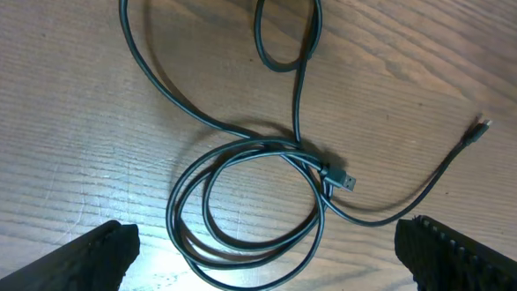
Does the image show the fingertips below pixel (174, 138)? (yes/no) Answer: yes
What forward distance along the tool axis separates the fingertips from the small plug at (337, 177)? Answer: 127 millimetres
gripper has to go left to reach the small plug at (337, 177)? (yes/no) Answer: no
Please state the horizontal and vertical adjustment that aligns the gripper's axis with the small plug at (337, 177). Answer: right: 60 millimetres, down: 66 millimetres
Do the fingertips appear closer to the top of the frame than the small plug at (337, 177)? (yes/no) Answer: no
